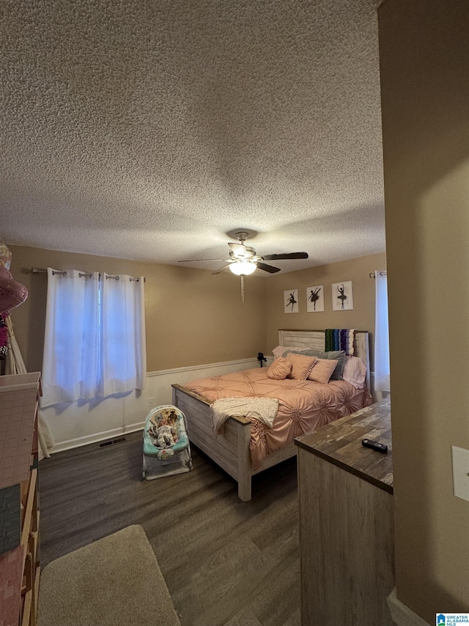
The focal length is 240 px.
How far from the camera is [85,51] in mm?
812

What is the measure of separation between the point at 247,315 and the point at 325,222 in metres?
2.72

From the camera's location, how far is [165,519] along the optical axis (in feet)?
6.19

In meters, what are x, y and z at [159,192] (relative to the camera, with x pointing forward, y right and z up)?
(1.73, -0.55, 0.88)

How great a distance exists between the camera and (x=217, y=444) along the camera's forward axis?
242cm

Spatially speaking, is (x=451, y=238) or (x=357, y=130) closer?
(x=451, y=238)

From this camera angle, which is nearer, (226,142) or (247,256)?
(226,142)

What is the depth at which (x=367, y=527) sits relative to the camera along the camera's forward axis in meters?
0.92

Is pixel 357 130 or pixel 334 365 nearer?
pixel 357 130

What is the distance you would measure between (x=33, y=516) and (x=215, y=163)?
80.8 inches

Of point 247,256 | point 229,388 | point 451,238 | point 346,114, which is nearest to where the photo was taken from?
point 451,238

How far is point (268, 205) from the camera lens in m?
1.94

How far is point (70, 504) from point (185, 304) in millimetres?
2750

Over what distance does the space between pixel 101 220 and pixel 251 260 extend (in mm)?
1488

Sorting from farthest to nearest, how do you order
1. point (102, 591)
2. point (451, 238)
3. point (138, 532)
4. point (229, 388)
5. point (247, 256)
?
point (229, 388) > point (247, 256) > point (138, 532) > point (102, 591) > point (451, 238)

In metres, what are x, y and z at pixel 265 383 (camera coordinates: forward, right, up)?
(3.26, 0.43, -0.97)

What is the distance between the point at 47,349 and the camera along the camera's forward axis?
2.82 meters

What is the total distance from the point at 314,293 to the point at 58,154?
378 cm

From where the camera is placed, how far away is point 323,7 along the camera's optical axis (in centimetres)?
70

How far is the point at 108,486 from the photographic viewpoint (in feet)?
7.49

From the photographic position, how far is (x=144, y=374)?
11.4ft

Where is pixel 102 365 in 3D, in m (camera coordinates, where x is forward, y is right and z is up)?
(3.21, -1.79, -0.71)

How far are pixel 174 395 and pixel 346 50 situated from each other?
11.3 feet
